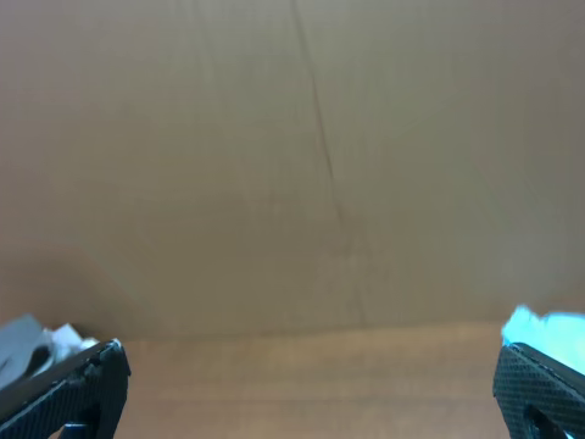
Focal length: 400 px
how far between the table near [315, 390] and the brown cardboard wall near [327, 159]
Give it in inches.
12.9
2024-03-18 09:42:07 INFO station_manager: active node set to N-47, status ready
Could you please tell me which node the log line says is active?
The active node is N-47.
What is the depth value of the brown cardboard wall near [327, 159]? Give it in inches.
22.4
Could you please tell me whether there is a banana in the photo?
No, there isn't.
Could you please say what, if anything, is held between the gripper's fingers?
The gripper isn't holding anything between its fingers.
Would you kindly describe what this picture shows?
Two dark, textured gripper fingers are spread apart at the lower corners over a brown wooden-looking surface, with a plain tan-brown panel behind, a grey and white object partly visible at the left and a pale turquoise one at the right.
